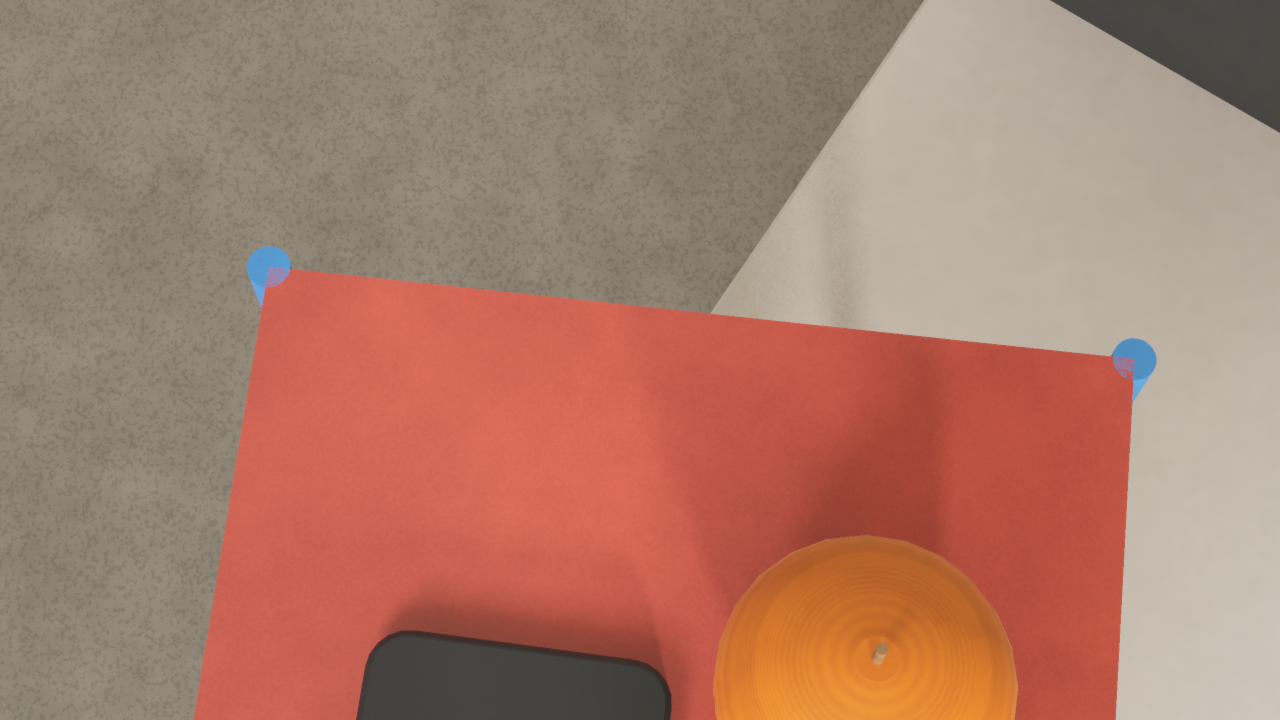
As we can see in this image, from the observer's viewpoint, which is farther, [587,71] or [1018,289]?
[587,71]

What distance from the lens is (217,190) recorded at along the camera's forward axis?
231.1cm

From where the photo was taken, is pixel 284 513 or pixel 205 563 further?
pixel 205 563

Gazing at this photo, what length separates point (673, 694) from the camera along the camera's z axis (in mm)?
586

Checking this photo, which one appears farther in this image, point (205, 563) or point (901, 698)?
point (205, 563)

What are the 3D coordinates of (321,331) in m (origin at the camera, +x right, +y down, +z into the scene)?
(-0.076, -0.007, 0.613)

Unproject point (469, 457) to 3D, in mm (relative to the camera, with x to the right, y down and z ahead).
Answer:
(-40, 23, 603)

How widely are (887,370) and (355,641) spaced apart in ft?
0.463

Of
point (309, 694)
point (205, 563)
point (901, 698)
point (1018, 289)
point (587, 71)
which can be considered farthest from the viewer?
point (587, 71)

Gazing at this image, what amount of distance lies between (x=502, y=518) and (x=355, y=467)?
0.037 metres

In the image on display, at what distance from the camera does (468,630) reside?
0.590 metres

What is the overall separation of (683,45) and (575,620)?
1.803 meters

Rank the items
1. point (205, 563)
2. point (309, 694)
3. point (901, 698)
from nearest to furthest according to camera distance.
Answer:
point (901, 698) → point (309, 694) → point (205, 563)

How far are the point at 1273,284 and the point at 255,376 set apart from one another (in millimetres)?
803

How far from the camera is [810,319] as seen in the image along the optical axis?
128.9cm

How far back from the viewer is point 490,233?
2.300 metres

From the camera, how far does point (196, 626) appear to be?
7.172 ft

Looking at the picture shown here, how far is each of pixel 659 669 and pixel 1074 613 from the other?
0.097 meters

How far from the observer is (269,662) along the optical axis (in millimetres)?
587

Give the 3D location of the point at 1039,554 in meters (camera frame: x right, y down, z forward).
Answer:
(0.093, 0.045, 0.597)

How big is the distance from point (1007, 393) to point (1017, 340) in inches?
26.98

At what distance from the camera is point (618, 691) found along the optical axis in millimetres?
578

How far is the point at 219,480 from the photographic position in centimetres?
222.6
